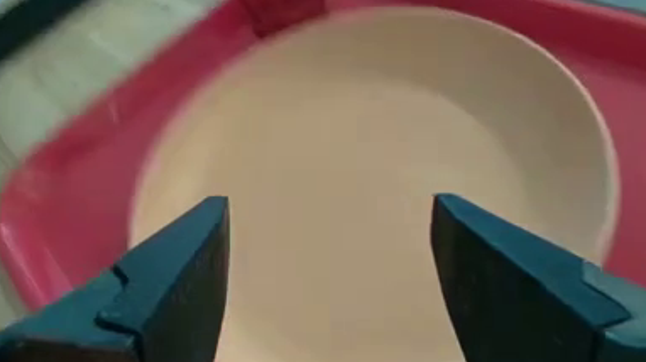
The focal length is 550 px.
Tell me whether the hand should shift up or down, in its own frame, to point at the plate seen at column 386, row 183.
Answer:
down
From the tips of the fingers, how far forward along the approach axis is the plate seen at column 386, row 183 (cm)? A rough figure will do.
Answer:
19 cm
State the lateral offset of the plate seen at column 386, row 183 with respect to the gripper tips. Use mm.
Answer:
47 mm right
